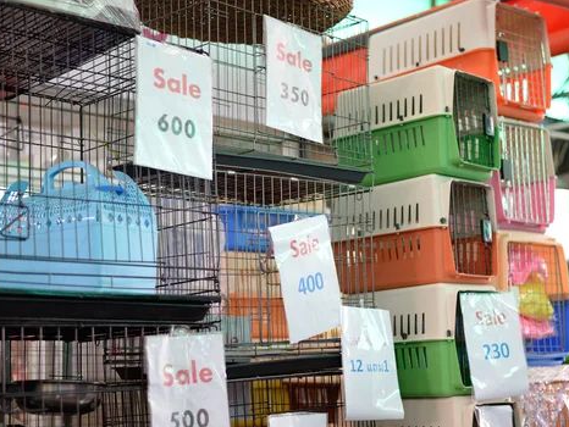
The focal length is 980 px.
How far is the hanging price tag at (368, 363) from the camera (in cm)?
283.0
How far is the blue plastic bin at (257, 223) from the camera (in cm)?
289.3
